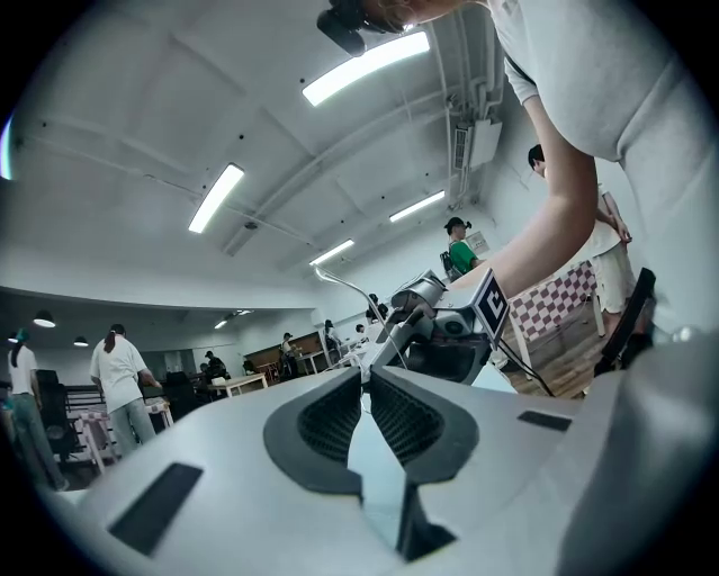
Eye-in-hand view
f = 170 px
Estimate how far from the lens pixel x=467, y=192 is.
Answer: Pixel x=467, y=192 lies at roughly 3.94 m from the camera.
is pixel x=287, y=216 more distant from the lens than pixel x=422, y=339
Answer: Yes.
Find the distance between pixel x=437, y=179 and the camera.
Answer: Pixel x=437, y=179 lies at roughly 3.45 m from the camera.
Could you tell me how far apart pixel x=437, y=179 and pixel x=467, y=192 really are?
Answer: From pixel x=437, y=179 to pixel x=467, y=192 it is 1.29 m.
Need depth of pixel x=308, y=317 from the camera.
Answer: Pixel x=308, y=317 is at a depth of 5.49 m.
